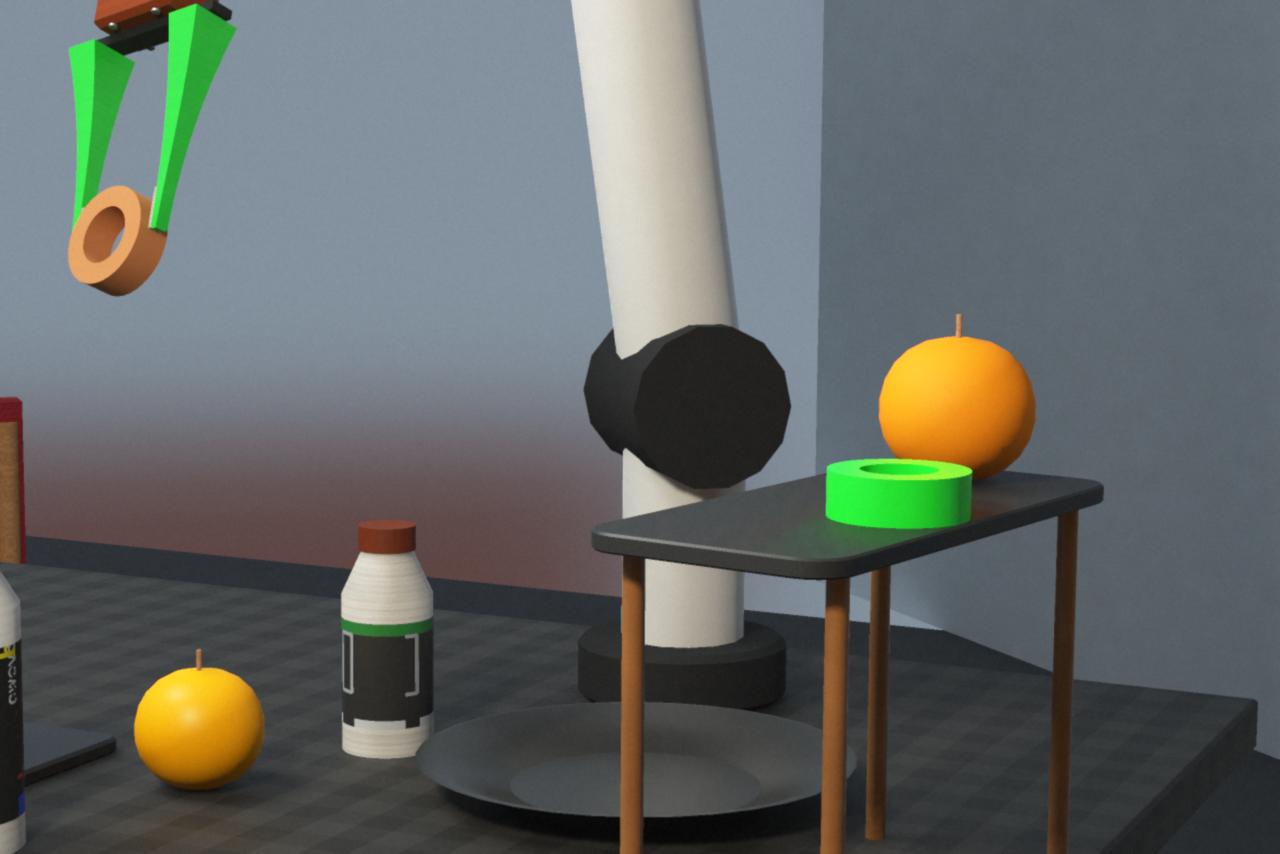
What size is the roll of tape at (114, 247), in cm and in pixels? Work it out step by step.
Real size ≈ 5.4 cm
Edge pixels: (95, 287), (141, 194)
Apparent size = √((141 - 95)² + (287 - 194)²) = 104 px
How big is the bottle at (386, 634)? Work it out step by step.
Real size ≈ 12.3 cm
Edge pixels: (386, 520), (388, 757)
Apparent size = √((388 - 386)² + (757 - 520)²) = 237 px
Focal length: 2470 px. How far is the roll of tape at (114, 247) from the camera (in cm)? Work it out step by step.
Depth = focal length · real size / apparent size = 2470 · 5.4 / 104 = 128.2 cm
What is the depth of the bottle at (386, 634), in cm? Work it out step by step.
Depth = focal length · real size / apparent size = 2470 · 12.3 / 237 = 128.2 cm
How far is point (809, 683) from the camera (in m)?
1.452
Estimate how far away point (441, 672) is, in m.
1.472
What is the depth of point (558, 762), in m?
1.256
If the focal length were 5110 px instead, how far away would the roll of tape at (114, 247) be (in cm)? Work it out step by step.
Depth = focal length · real size / apparent size = 5110 · 5.4 / 104 = 265.3 cm
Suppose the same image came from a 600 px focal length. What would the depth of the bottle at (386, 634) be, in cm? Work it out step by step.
Depth = focal length · real size / apparent size = 600 · 12.3 / 237 = 31.1 cm
